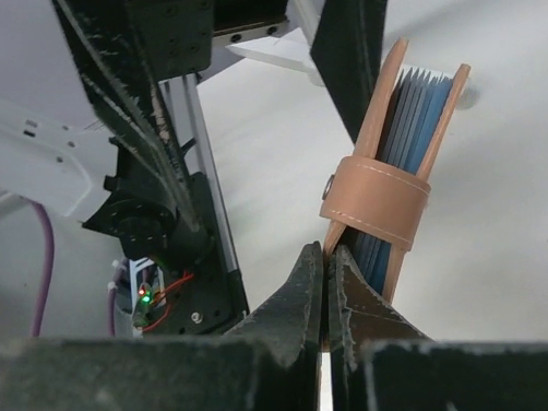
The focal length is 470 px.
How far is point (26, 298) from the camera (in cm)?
57.5
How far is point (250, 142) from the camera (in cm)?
57.4
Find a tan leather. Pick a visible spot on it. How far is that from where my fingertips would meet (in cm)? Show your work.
Where the fingertips would meet: at (326, 252), depth ≈ 15.0 cm
Tan leather: at (377, 195), depth ≈ 13.8 cm
Ahead = object depth - fingertip depth = 13.8 - 15.0 = -1.2 cm
Right of the fingertips ≈ 1.5 cm
Down from the fingertips ≈ -1.8 cm
Distance = √(ahead² + right² + down²) = √((-1.2)² + 1.5² + (-1.8)²) = 2.6 cm
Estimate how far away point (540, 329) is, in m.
0.355
